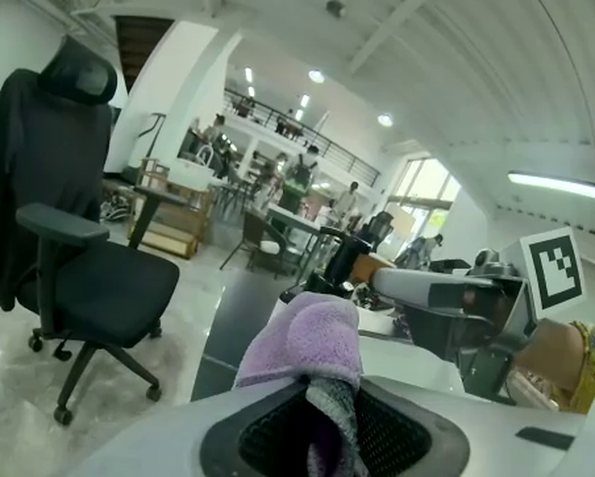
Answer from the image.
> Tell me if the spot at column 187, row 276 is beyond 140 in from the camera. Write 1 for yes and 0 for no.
0
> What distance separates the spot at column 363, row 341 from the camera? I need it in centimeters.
30.0 cm
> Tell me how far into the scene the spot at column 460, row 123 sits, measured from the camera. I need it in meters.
2.049 m
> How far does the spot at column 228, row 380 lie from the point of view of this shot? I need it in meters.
0.142 m
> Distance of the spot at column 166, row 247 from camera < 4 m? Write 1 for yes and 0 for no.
1
